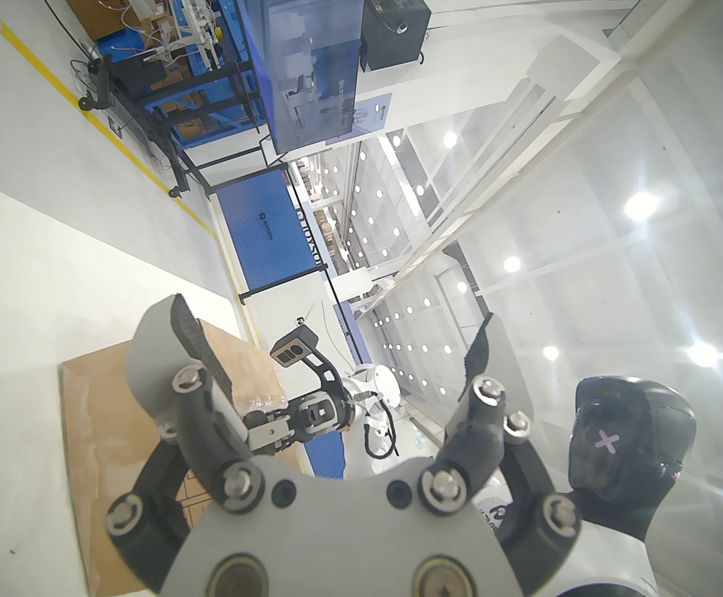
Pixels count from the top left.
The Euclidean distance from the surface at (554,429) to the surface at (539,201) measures 3.71 m.
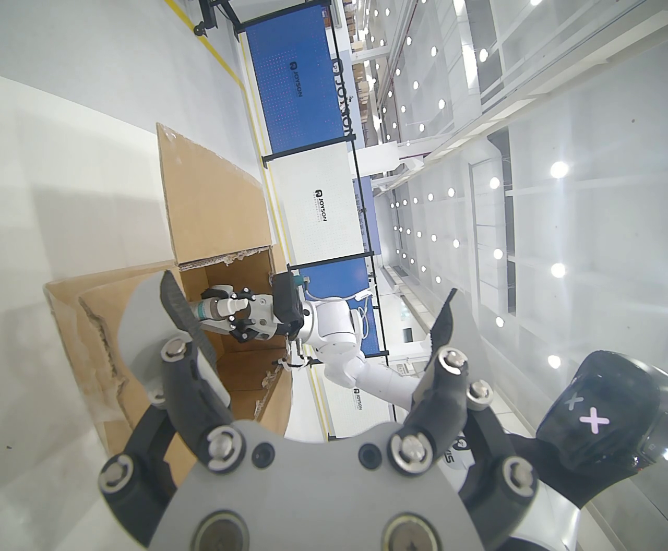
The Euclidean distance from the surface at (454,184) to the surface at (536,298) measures 2.96 m.
